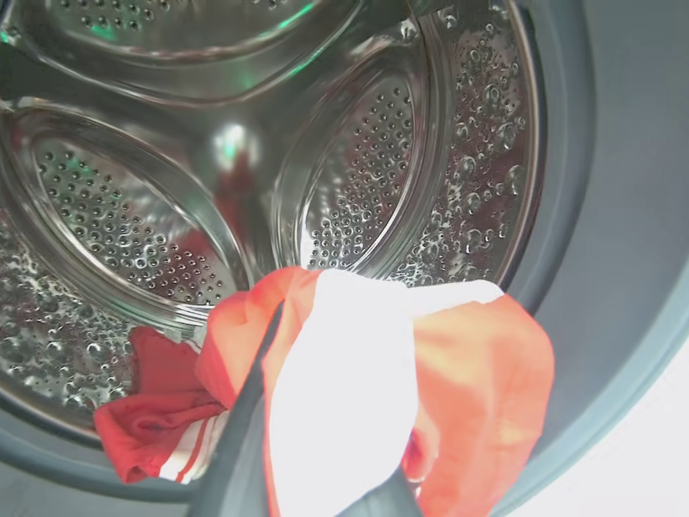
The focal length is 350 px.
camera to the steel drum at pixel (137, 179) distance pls Approximately 0.395 metres
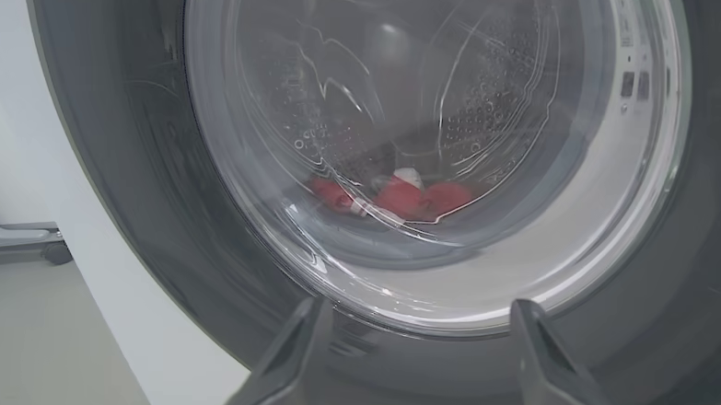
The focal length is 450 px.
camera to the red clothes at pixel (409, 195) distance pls Approximately 0.431 metres
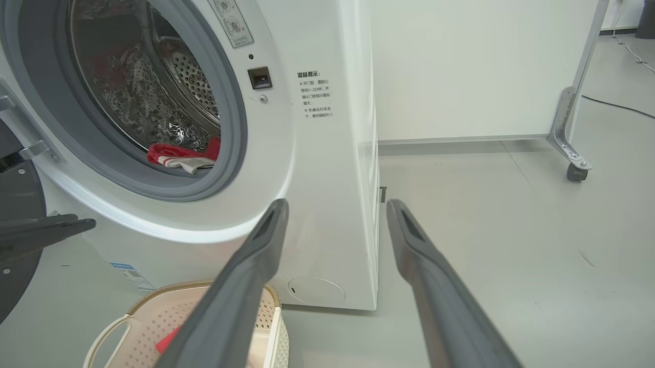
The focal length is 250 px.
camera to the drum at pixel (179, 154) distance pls Approximately 0.470 metres
